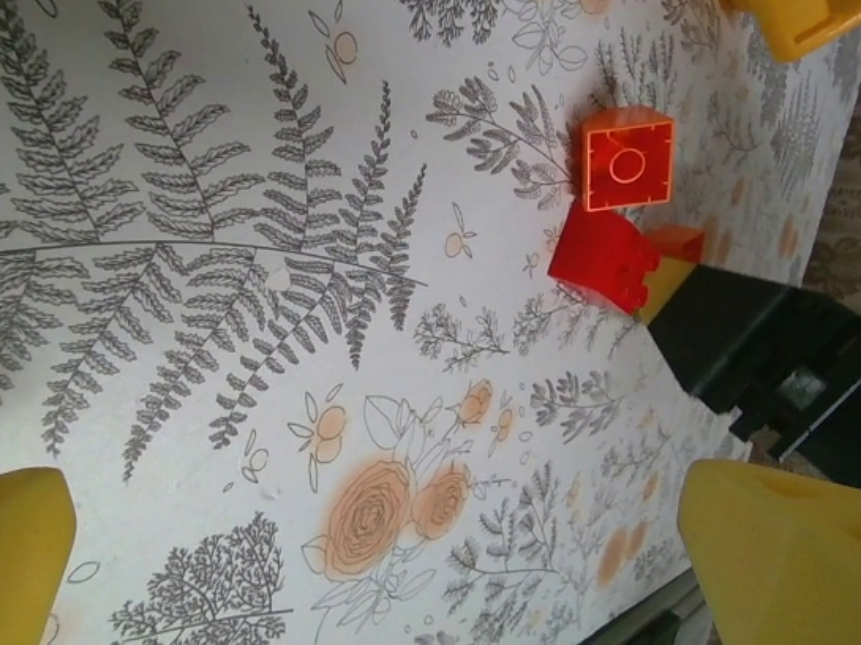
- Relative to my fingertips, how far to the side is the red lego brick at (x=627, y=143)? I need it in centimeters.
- My estimate is 9.5 cm right.
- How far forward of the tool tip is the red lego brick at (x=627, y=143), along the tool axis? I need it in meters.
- 0.155 m or so.
